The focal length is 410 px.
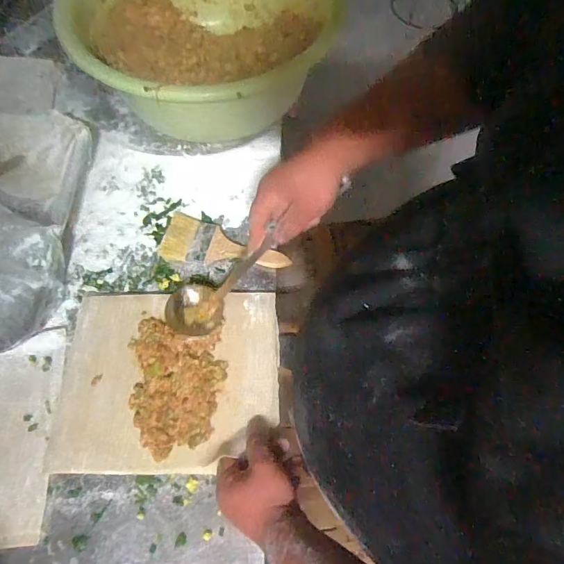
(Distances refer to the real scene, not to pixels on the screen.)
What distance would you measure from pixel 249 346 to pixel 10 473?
32.5 cm

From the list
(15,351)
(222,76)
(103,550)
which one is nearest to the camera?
(103,550)

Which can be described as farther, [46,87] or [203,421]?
[46,87]

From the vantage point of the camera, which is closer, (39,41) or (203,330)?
(203,330)

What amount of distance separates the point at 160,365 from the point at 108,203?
294mm

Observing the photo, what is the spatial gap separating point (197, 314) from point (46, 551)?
31.8 centimetres

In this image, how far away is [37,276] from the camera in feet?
1.880

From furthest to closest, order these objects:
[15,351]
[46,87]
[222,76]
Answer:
[46,87]
[222,76]
[15,351]

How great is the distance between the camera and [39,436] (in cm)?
52.1

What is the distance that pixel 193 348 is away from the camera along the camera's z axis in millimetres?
548

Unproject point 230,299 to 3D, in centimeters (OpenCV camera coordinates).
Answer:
(-7.4, 2.4, 58.2)

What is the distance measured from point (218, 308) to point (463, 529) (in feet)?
1.223

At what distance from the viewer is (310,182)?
17.74 inches

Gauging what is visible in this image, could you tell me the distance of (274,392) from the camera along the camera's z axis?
0.543 metres

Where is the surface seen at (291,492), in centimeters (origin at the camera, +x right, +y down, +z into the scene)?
(1.0, 22.0, 42.8)

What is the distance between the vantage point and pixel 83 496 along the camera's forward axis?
489 millimetres

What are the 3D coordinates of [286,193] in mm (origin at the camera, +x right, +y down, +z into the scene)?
(5, -100, 460)

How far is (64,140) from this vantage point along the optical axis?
0.657m

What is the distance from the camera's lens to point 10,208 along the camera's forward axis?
2.165 ft

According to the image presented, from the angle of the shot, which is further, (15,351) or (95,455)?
(15,351)

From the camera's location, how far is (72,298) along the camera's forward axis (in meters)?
0.590

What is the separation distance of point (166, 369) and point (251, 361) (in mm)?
112

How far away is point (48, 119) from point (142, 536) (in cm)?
63.2
